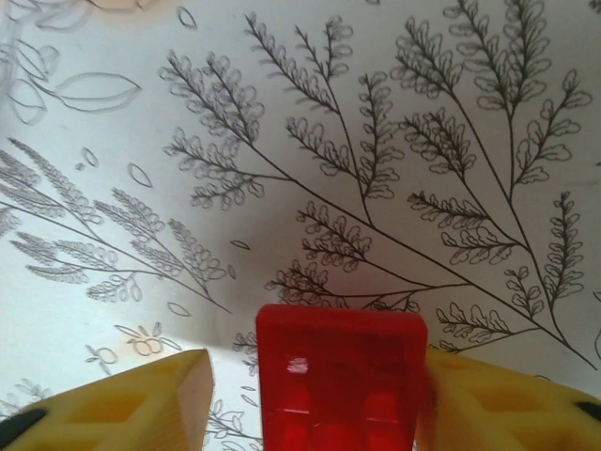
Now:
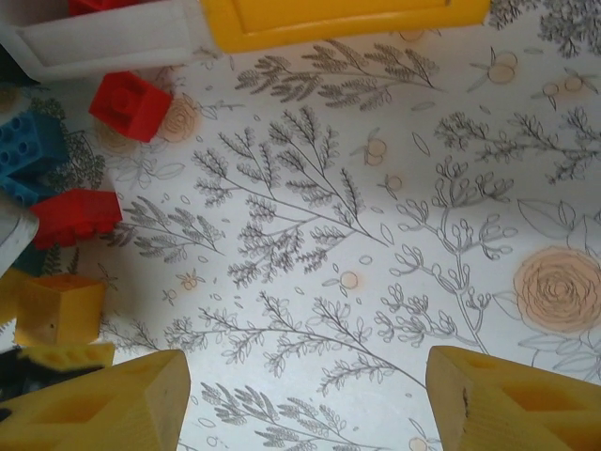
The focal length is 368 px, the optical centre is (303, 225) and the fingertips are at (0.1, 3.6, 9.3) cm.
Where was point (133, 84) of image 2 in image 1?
out of view
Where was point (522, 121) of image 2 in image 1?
out of view
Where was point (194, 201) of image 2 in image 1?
[165, 185]
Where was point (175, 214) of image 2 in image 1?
[113, 204]
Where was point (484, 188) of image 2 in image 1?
out of view
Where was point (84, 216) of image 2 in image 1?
out of view
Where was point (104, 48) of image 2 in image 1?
out of view
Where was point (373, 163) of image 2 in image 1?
out of view
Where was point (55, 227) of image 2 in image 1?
out of view
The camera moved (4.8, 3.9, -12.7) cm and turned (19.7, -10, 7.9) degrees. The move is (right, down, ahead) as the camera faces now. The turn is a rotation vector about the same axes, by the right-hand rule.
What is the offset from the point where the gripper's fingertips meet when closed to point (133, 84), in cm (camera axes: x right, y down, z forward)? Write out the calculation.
Match in image 1: out of view, so can't triangulate
Estimated depth ~ 20.1 cm
Right of the camera ~ -9.4 cm
Down from the camera ~ -7.8 cm
From the fingertips = (right, down, depth) - fingertips = (-9.4, -7.8, 20.1) - (0.1, 3.6, 9.3) = (-9.5, -11.4, 10.8) cm
Would closing now pinch that exact spot? no
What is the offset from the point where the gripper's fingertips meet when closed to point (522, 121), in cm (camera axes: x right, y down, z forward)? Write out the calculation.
Match in image 1: out of view, so can't triangulate
Estimated depth ~ 16.9 cm
Right of the camera = (x - centre x) * depth / focal length = (522 - 303) * 16.9 / 368 = 10.1 cm
Down from the camera = (y - centre y) * depth / focal length = (121 - 225) * 16.9 / 368 = -4.8 cm
From the fingertips = (right, down, depth) - fingertips = (10.1, -4.8, 16.9) - (0.1, 3.6, 9.3) = (10.0, -8.4, 7.6) cm
Would closing now pinch that exact spot? no
